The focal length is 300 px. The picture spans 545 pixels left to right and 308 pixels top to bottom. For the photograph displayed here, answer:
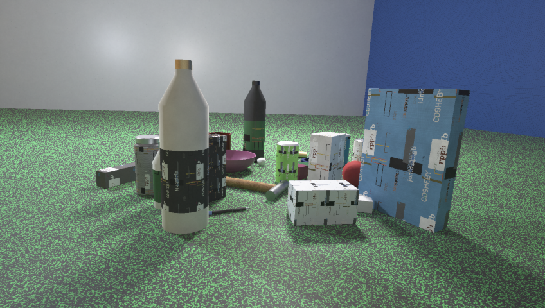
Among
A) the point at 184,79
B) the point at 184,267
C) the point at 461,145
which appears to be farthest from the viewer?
the point at 461,145

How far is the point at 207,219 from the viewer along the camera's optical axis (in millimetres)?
578

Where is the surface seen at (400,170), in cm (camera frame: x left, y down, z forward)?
(-27.8, 3.6, 64.2)

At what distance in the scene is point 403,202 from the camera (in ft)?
2.101

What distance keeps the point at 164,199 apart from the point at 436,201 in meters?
0.522

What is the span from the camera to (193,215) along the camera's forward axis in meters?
0.543

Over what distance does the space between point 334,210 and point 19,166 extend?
3.253 ft

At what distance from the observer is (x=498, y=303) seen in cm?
39.1

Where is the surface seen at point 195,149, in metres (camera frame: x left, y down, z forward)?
(0.137, -0.007, 0.522)

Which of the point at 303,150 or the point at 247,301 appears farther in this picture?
the point at 303,150

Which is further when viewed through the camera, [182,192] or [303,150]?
[303,150]

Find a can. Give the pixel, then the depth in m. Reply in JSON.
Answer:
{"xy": [286, 161], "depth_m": 0.850}

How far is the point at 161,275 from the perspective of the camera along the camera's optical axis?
1.369ft

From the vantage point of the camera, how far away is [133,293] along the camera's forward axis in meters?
0.378

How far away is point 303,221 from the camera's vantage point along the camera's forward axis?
0.598 m

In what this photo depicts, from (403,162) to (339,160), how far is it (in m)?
0.207

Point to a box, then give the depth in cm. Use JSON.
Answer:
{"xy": [412, 153], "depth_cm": 61.5}

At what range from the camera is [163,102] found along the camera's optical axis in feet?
1.663

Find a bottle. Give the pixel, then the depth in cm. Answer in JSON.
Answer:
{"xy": [254, 121], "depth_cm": 115.6}

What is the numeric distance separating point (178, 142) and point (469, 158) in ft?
4.787
